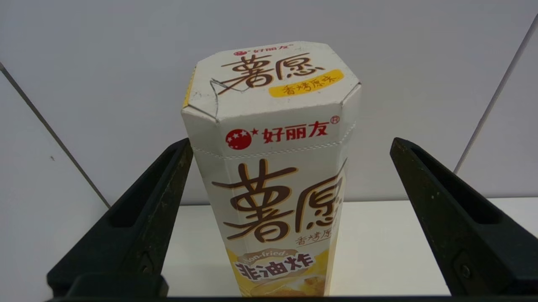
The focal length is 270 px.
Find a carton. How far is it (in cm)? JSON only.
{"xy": [270, 111], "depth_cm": 8.0}
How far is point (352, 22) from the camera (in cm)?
18.7
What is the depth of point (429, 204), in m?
0.094
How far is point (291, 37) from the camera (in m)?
0.196
